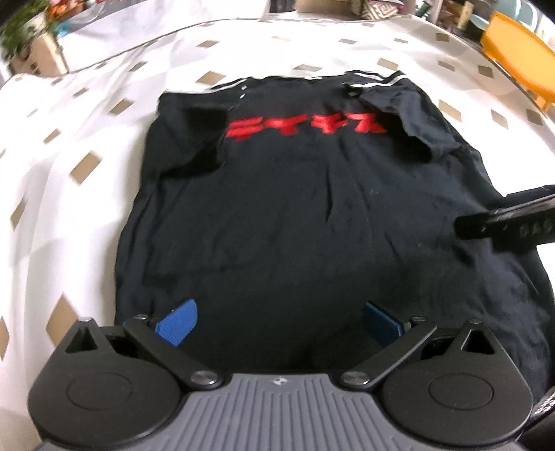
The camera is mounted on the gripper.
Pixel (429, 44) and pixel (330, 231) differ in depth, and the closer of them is pixel (330, 231).
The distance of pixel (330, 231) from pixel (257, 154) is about 9.8cm.
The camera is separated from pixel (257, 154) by 22.6cm.
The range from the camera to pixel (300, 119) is 24.5cm.
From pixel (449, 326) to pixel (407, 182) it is 13.2cm.
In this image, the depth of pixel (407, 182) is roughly 21.4cm.
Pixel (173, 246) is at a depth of 18.4cm.
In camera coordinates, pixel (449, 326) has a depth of 15.6cm.
